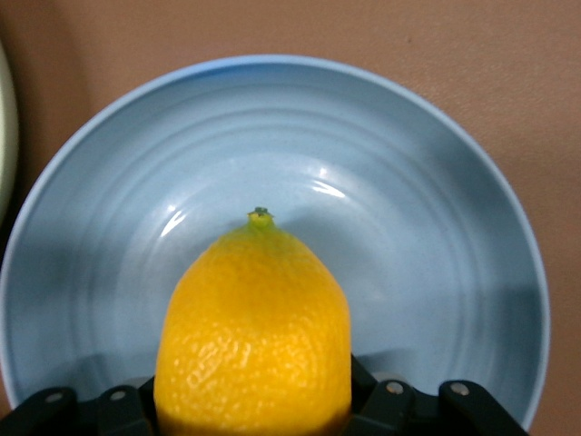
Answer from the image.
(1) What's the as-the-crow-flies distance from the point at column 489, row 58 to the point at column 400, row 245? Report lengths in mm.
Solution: 83 mm
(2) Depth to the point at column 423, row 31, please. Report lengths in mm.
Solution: 138 mm
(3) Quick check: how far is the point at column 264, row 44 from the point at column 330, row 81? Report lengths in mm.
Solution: 39 mm
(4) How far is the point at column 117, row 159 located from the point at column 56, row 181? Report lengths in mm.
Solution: 21 mm
